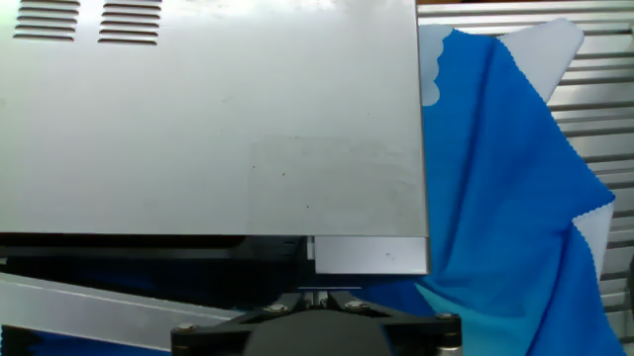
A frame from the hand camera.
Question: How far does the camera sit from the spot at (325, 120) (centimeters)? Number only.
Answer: 30.9

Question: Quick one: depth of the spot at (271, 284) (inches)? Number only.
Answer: 20.7

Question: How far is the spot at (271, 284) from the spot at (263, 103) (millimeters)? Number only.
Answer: 279

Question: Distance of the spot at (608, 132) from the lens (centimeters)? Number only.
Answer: 61.8

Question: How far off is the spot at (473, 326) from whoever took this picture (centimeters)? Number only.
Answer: 52.2

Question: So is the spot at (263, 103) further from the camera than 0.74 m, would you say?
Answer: No

